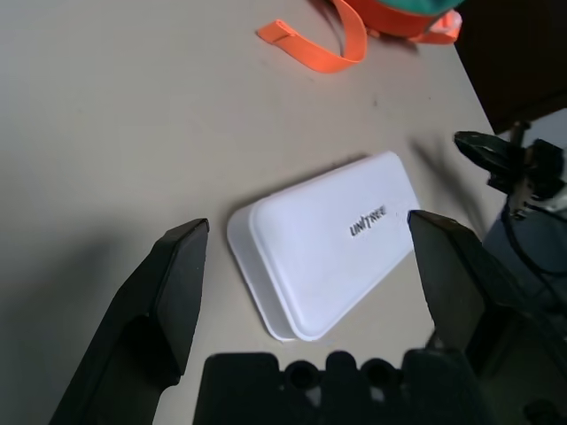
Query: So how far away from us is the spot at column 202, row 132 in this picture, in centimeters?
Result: The camera is 20.8 centimeters from the spot at column 202, row 132.
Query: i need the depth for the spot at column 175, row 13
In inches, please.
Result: That's 8.7 inches.
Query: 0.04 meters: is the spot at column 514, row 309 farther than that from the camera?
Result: yep
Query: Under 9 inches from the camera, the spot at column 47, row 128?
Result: yep
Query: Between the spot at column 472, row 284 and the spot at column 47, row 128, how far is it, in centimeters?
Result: roughly 17.4 centimeters
